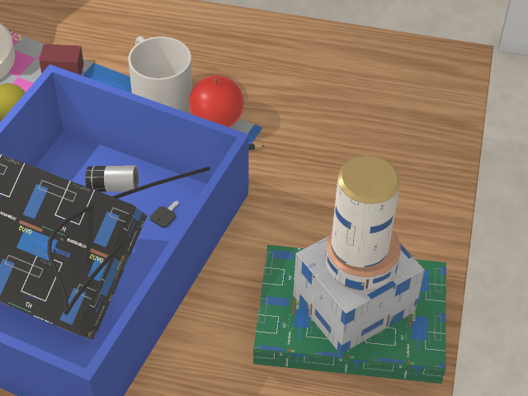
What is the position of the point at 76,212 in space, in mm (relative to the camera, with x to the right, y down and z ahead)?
(-227, 17, 1307)

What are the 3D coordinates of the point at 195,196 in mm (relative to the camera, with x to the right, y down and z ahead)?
(-94, -2, 1477)

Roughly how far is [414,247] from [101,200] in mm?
421

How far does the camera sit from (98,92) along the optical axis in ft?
4.755

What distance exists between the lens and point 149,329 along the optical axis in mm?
1290

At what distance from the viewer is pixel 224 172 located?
4.441ft

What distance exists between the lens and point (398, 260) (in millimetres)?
1234

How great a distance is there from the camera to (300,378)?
130.4 centimetres

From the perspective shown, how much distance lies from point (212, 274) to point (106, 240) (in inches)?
6.70

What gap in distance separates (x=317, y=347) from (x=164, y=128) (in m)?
0.368

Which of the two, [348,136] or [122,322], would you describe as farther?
[348,136]

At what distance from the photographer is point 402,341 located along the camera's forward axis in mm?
1299

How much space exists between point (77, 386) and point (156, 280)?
152mm

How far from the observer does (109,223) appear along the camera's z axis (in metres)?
1.296

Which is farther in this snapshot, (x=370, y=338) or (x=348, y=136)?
(x=348, y=136)

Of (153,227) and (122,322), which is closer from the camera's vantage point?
(122,322)

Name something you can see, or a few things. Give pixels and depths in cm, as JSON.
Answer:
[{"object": "key", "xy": [164, 215], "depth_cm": 145.1}]

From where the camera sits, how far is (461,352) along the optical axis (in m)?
2.085
